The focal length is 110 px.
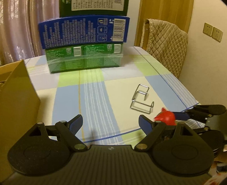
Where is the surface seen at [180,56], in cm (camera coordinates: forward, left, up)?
(64.6, -52.0, 25.8)

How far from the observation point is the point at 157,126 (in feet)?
0.288

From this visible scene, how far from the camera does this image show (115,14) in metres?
0.260

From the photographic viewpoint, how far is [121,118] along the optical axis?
23.5 centimetres

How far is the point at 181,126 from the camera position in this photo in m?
0.076

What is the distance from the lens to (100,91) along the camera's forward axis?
0.963ft

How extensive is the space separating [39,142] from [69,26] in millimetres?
301

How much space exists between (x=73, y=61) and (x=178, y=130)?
13.41 inches

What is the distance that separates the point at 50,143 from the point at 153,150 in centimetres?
6.7

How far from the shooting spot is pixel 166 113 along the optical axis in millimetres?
189

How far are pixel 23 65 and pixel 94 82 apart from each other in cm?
20.9

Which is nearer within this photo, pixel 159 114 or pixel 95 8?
pixel 159 114

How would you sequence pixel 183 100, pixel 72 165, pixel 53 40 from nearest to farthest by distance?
pixel 72 165 < pixel 53 40 < pixel 183 100

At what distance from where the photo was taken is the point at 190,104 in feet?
0.911

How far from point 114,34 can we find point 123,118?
0.249 metres

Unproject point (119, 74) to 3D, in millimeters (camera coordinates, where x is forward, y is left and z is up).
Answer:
(361, -30, 55)

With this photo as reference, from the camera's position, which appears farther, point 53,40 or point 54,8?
point 54,8

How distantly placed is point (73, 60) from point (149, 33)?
425 millimetres

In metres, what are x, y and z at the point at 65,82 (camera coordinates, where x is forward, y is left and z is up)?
(0.310, 0.142, 0.025)

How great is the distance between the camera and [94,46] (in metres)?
0.316

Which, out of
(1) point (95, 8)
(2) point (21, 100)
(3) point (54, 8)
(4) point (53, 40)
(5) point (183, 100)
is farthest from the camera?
(3) point (54, 8)

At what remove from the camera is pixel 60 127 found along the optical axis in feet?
0.273

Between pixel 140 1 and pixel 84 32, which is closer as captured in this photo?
pixel 84 32
